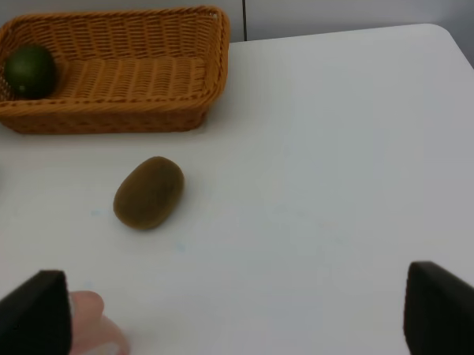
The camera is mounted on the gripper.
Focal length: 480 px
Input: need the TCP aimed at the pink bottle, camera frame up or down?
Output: Down
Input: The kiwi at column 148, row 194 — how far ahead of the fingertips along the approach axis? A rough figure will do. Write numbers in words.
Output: Thirty-one centimetres
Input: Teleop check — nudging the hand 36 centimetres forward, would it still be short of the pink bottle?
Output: No
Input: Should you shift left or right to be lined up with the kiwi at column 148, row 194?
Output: Left
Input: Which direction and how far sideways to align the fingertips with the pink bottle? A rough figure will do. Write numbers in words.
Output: Nine centimetres to the left
